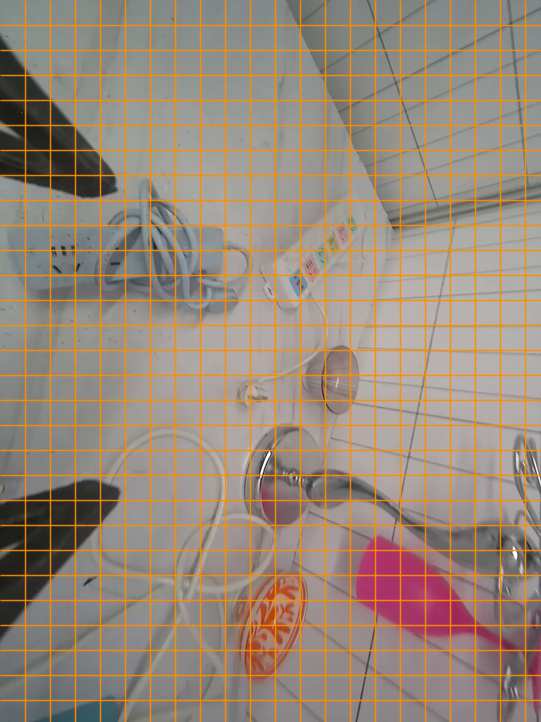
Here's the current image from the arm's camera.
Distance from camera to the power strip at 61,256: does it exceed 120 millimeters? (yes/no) yes
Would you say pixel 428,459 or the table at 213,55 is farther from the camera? pixel 428,459
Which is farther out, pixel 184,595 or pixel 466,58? pixel 466,58
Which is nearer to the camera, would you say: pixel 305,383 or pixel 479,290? pixel 305,383
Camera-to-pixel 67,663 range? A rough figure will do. 295 millimeters
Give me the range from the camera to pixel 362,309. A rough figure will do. 685 millimeters
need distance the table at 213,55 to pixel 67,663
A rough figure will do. 677 millimeters
